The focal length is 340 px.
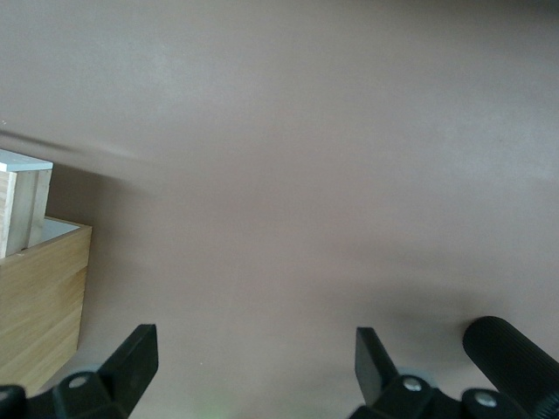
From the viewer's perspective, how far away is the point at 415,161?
557 mm

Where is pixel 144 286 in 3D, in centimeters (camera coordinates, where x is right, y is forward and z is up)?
(-24.8, 60.9, -13.8)

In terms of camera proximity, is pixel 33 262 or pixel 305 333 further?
pixel 305 333

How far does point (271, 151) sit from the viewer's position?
0.558 meters

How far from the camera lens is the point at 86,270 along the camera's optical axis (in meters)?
0.604

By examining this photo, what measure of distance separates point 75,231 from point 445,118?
0.631 m

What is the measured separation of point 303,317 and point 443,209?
1.015 ft

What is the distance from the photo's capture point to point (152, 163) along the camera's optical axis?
565 mm

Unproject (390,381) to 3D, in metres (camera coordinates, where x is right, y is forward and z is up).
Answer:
(0.036, 0.110, -0.056)

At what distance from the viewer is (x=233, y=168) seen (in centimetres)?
56.5

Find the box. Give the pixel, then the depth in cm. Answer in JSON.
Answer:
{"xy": [38, 306], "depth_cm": 49.1}

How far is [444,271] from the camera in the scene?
1.953 feet

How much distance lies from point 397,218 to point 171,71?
444 millimetres

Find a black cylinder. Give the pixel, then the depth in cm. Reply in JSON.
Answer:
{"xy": [516, 358], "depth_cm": 49.4}

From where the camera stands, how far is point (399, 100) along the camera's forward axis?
0.538m

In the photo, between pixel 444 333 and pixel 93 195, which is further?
pixel 444 333

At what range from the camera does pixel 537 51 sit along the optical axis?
52.1 cm

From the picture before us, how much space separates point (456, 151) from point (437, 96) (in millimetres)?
95

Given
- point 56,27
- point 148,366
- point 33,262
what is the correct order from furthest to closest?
point 56,27 → point 33,262 → point 148,366
